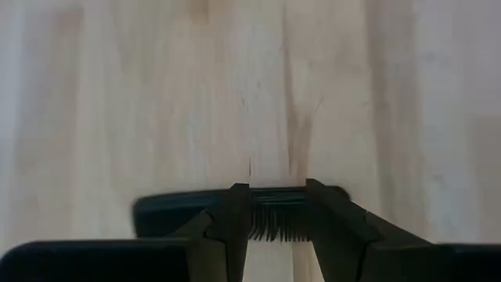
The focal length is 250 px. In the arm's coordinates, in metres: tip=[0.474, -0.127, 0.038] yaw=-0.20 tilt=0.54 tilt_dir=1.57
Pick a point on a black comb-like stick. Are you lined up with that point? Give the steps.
Black comb-like stick: pixel (269, 211)
Going straight down, the gripper lands at: (278, 187)
Error right in the picture ≈ -0.004 m
Error up in the picture ≈ -0.013 m
Picture right, in the arm's axes = (cos(yaw), sin(yaw)) = (cos(-0.20), sin(-0.20)) = (0.980, -0.199)
Picture up, in the arm's axes = (-sin(yaw), cos(yaw)) = (0.199, 0.980)
Move = error right * picture right + error up * picture up = -0.004 * (0.980, -0.199) + (-0.013) * (0.199, 0.980) = (-0.007, -0.012) m
Target = tip + move = (0.474, -0.127) + (-0.007, -0.012) = (0.467, -0.139) m
Length of the move = sqrt((-0.007)^2 + (-0.012)^2) = 0.014 m
Lined up (within 0.02 m)? 0.014 < 0.02, so yes
